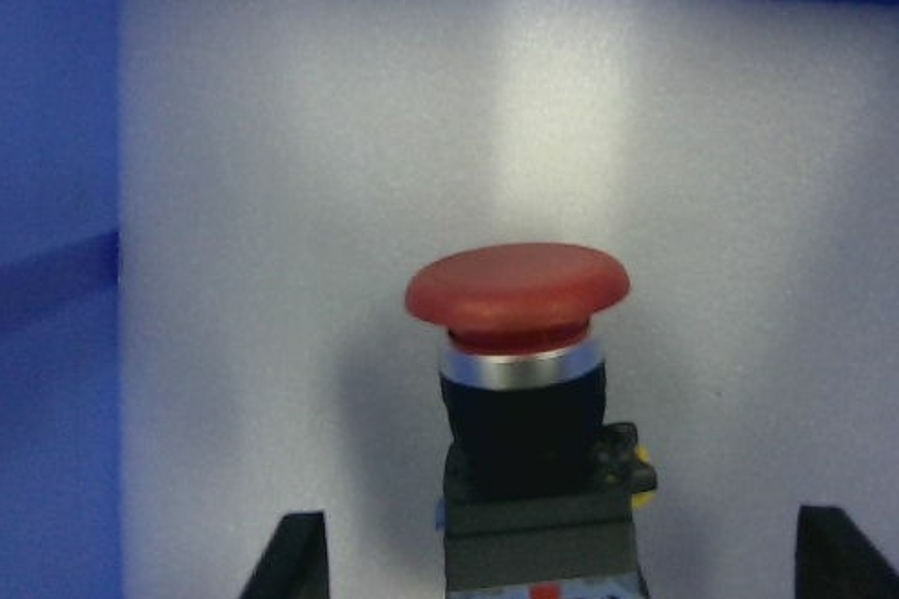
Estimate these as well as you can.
<question>Left of the end effector or right of it, where's the red button at pixel [505, 296]? Reply in plain English.</question>
<answer>I'd say left.</answer>
<question>How much should the hand move up or down, in its own frame, to line up with the red button at pixel [505, 296], in centimeters? Reply in plain English.</question>
<answer>Nudge it 4.9cm up.</answer>
